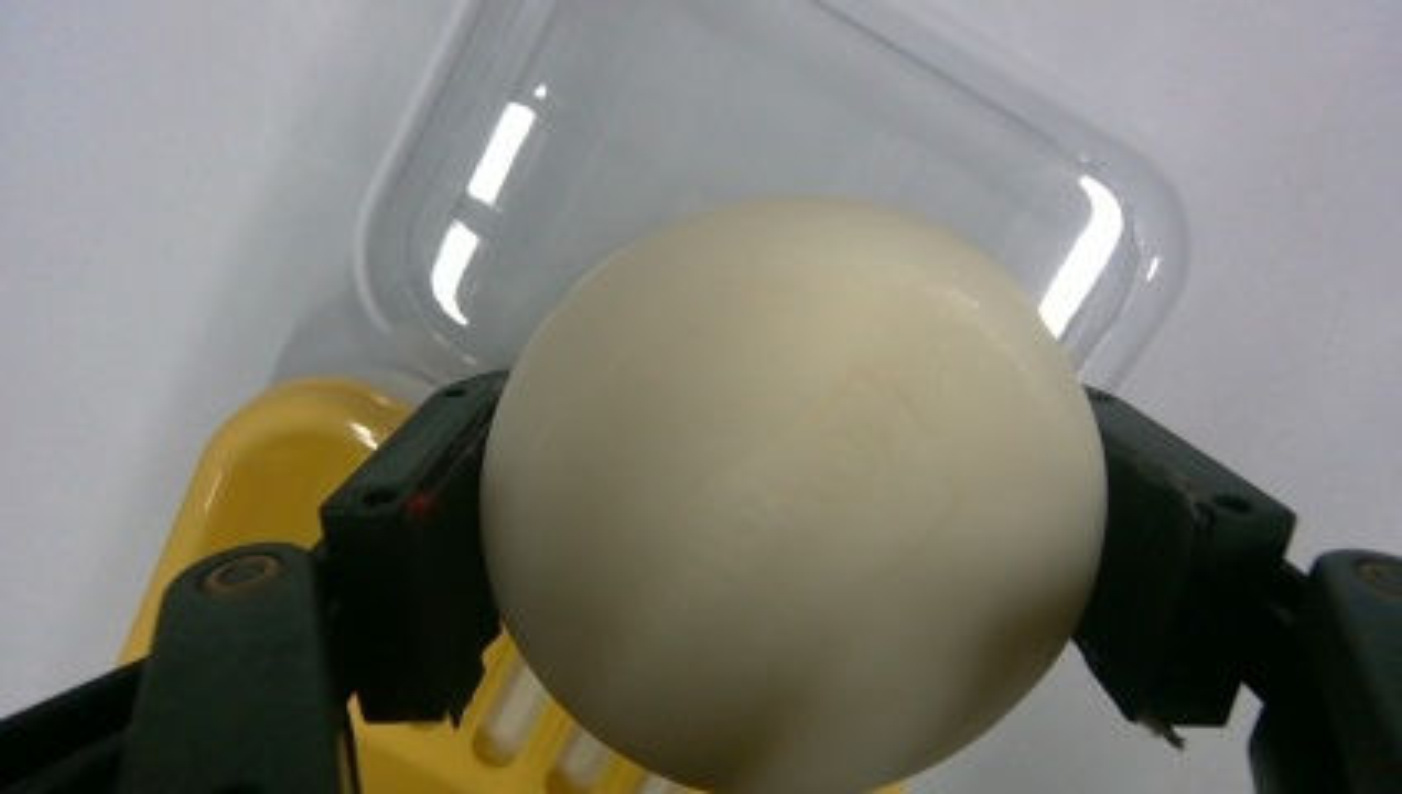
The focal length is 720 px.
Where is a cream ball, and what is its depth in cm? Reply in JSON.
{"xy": [795, 471], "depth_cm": 6.9}
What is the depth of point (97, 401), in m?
0.158
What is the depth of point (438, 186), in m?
0.144
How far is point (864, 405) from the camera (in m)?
0.068
